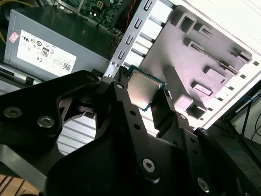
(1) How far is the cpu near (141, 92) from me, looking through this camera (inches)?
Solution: Around 5.9 in.
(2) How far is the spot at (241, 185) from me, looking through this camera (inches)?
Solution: Around 3.2 in.
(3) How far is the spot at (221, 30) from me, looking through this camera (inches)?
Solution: Around 13.8 in.
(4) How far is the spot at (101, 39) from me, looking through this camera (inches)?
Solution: Around 11.4 in.
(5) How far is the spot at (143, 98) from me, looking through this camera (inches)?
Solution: Around 6.0 in.
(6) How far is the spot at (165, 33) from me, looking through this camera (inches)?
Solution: Around 14.0 in.
